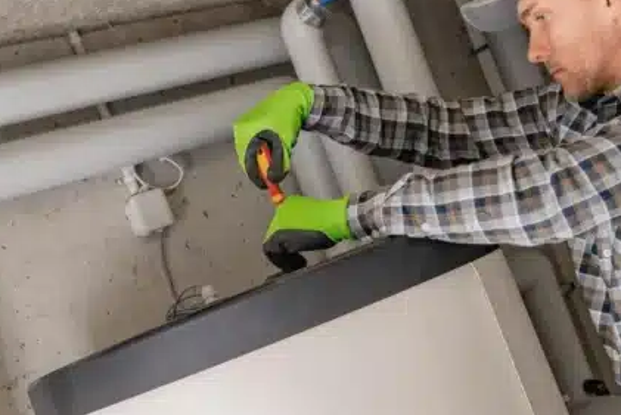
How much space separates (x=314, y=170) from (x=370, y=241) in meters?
0.65

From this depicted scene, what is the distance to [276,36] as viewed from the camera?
177 centimetres

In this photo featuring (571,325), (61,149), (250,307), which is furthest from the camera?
(571,325)

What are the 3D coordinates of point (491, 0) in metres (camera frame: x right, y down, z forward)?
(0.26, -0.30, 1.51)

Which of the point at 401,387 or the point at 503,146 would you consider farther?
the point at 503,146

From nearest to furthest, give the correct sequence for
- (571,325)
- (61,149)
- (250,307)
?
(250,307) → (61,149) → (571,325)

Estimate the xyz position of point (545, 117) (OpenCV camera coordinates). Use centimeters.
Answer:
(36, -13, 157)

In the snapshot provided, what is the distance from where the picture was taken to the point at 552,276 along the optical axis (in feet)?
6.48

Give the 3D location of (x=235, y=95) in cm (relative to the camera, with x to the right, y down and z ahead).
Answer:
(-13, -19, 166)

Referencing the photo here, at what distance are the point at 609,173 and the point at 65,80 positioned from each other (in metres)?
0.79

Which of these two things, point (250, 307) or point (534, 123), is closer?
point (250, 307)

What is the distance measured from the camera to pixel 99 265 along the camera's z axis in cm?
159

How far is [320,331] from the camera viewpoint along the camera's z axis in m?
1.03

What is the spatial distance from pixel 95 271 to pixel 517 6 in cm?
79

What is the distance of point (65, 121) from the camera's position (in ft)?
5.30

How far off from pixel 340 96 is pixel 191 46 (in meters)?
0.30

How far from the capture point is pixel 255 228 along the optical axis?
1.79 meters

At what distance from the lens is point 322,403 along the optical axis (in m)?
1.01

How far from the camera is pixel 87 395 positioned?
107cm

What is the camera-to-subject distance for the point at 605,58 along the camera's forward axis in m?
1.39

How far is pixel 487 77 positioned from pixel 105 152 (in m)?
1.00

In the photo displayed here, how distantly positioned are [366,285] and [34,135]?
2.31 feet

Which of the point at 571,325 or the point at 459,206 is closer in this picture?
the point at 459,206
